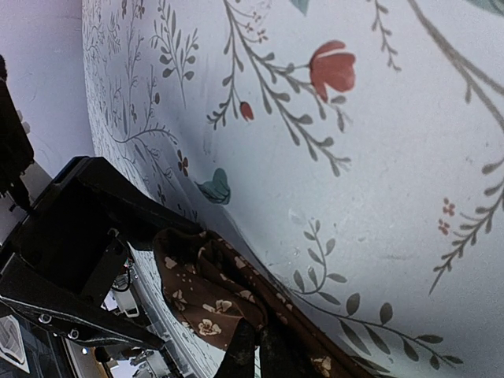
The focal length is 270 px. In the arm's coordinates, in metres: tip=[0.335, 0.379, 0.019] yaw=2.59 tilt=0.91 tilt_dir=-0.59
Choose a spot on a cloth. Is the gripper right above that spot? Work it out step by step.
Cloth: at (214, 289)
Where the gripper would land: (270, 315)
Gap right in the image ≈ -0.013 m
Gap up in the image ≈ 0.015 m
Image right, in the arm's axes = (cos(yaw), sin(yaw)) = (cos(2.59), sin(2.59)) = (-0.852, 0.524)
Image up, in the arm's axes = (-sin(yaw), cos(yaw)) = (-0.524, -0.852)
Move = gap right * image right + gap up * image up = -0.013 * (-0.852, 0.524) + 0.015 * (-0.524, -0.852) = (0.003, -0.020) m
Target = tip + move = (0.335, 0.379) + (0.003, -0.020) = (0.338, 0.359) m
Distance to move = sqrt(0.003^2 + (-0.020)^2) = 0.02022 m
Lined up (within 0.02 m)? 0.02022 >= 0.02, so no
